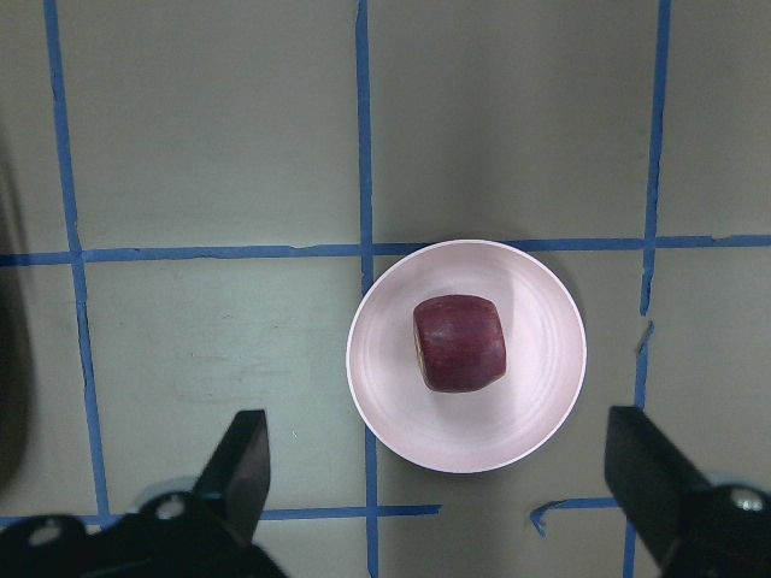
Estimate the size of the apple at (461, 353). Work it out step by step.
Actual size ≈ 7.2 cm
Opposite edges: (450, 295), (469, 391)
Size in the image = √((469 − 450)² + (391 − 295)²) = 98 px
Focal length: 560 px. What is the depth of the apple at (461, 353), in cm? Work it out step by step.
Distance from the camera = focal length × actual size / size in the image = 560 × 7.2 / 98 = 41.1 cm
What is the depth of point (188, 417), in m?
0.49
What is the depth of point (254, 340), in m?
0.48
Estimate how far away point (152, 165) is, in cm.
45.4
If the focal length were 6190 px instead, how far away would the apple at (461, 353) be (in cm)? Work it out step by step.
Distance from the camera = focal length × actual size / size in the image = 6190 × 7.2 / 98 = 454.8 cm
